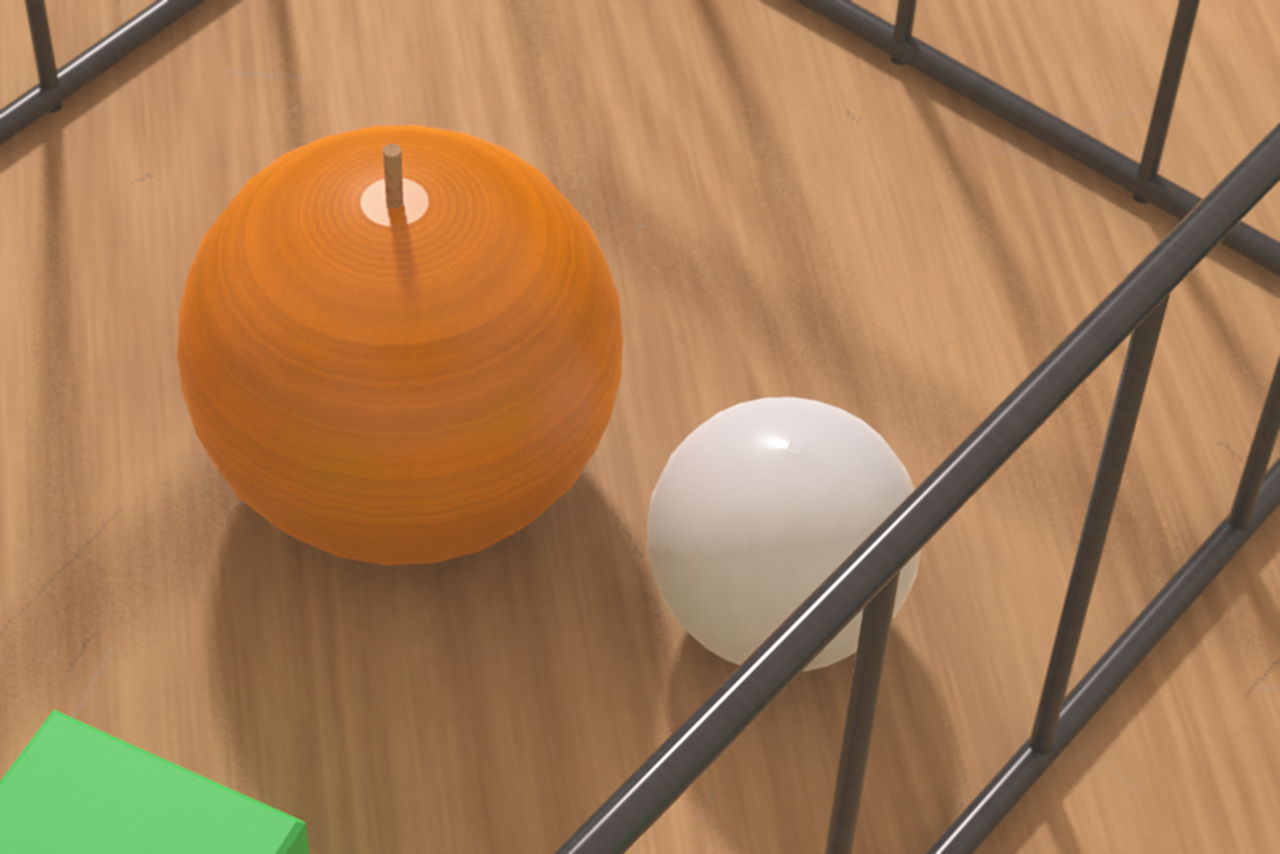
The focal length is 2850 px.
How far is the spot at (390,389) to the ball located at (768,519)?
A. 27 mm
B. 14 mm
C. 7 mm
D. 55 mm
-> D
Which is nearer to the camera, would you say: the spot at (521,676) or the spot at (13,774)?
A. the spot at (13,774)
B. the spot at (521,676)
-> A
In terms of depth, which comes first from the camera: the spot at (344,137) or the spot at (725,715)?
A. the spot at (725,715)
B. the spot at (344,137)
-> A
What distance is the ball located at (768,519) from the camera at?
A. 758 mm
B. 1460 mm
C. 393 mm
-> C
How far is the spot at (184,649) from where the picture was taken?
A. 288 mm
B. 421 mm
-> B
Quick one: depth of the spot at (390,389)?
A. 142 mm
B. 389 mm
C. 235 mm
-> B
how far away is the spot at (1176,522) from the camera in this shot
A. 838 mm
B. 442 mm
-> B
